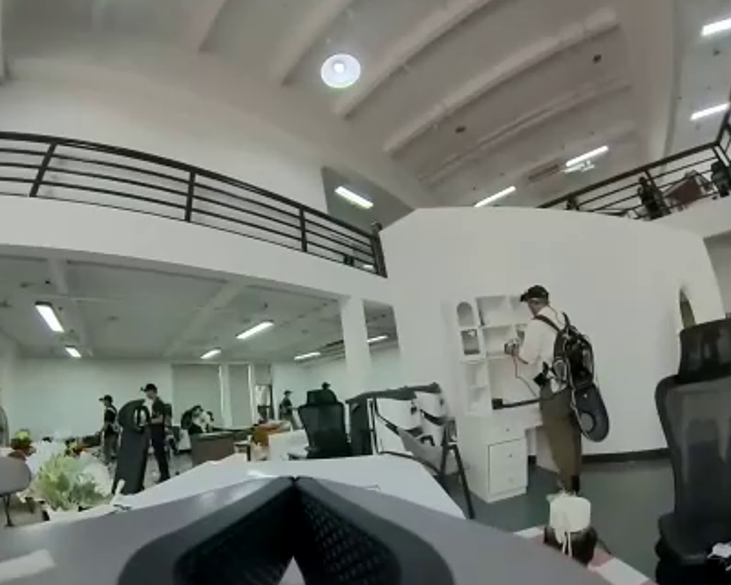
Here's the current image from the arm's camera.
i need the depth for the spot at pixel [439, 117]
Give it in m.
Approximately 5.1 m

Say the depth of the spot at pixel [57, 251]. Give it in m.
Approximately 1.5 m

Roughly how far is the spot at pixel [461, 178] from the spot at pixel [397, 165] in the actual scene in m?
Approximately 1.5 m

